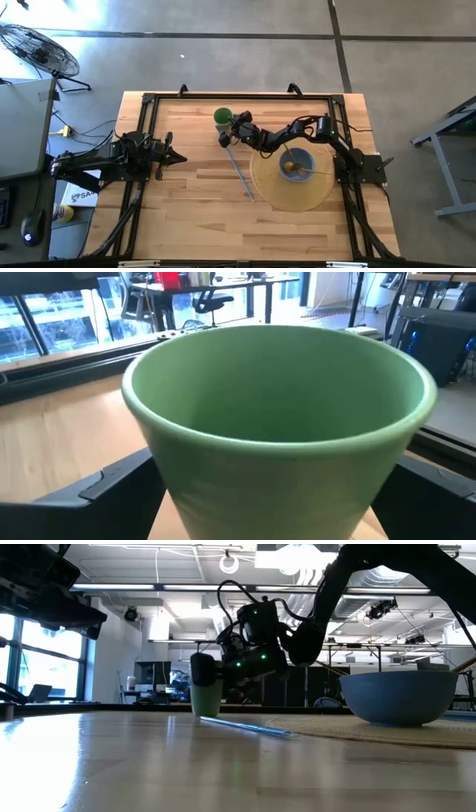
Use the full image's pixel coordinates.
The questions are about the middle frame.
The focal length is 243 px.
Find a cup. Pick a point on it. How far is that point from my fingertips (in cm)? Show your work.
Where the fingertips would meet: at (266, 447), depth: about 10.9 cm
Cup: at (279, 413), depth: about 12.7 cm
Ahead = object depth - fingertip depth = 12.7 - 10.9 = 1.8 cm
Right of the fingertips: about 0.9 cm
Down from the fingertips: about -1.5 cm
Total distance = sqrt(ahead^2 + right^2 + down^2) = sqrt(1.8^2 + 0.9^2 + (-1.5)^2) = 2.5 cm
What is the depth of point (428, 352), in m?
2.115
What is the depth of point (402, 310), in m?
2.327
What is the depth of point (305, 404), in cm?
11.9
